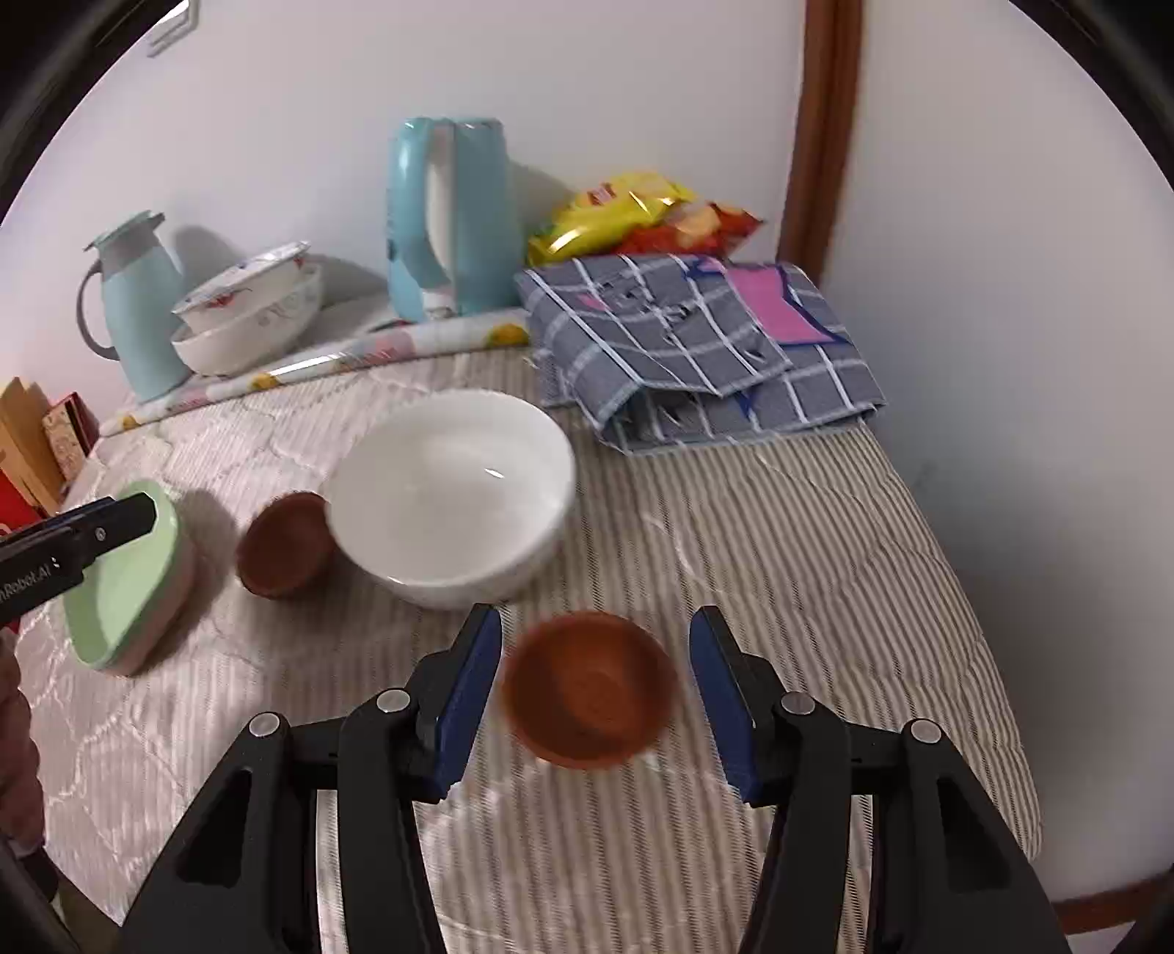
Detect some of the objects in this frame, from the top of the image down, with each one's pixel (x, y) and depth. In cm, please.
1. yellow snack bag: [597, 219]; 38.7 cm
2. red snack bag: [712, 229]; 33.6 cm
3. blue electric kettle: [456, 243]; 33.4 cm
4. white bowl: [238, 345]; 31.2 cm
5. checkered cloth: [656, 351]; 30.7 cm
6. white bowl: [457, 499]; 24.8 cm
7. brown bowl: [290, 543]; 22.7 cm
8. brown bowl: [581, 690]; 19.0 cm

